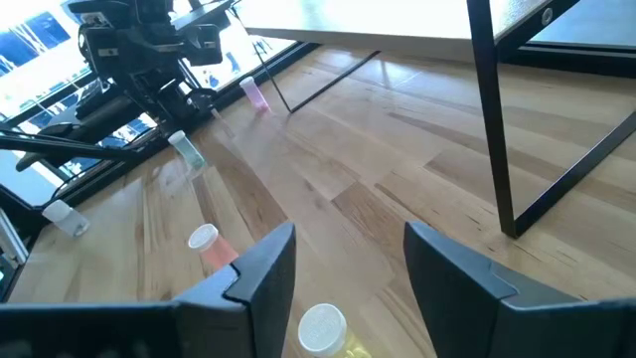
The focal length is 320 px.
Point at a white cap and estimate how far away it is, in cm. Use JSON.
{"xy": [323, 322], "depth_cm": 17.2}
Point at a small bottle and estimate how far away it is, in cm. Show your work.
Pixel: (67, 219)
Opposite edges: (59, 228), (73, 208)
Span in pixels = √((73 − 59)² + (228 − 208)²) = 24 px
Actual span ≈ 3.8 cm
Distance from the camera = focal length × actual span ÷ span in pixels = 320 × 3.8 ÷ 24 = 50.7 cm
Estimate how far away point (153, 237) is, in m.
0.431
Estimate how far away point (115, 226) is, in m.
0.503
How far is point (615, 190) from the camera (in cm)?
22.8
